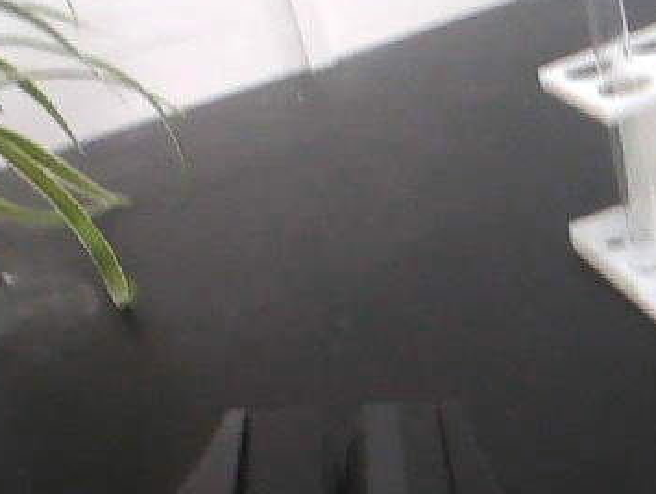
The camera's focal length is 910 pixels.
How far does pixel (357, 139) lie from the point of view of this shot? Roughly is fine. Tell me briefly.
Pixel (357, 139) lies at roughly 70 centimetres from the camera.

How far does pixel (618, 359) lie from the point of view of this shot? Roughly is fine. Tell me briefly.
Pixel (618, 359) lies at roughly 38 centimetres from the camera.

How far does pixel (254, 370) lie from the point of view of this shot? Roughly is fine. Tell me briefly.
Pixel (254, 370) lies at roughly 45 centimetres from the camera.

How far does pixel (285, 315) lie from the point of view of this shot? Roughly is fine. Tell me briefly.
Pixel (285, 315) lies at roughly 49 centimetres from the camera.

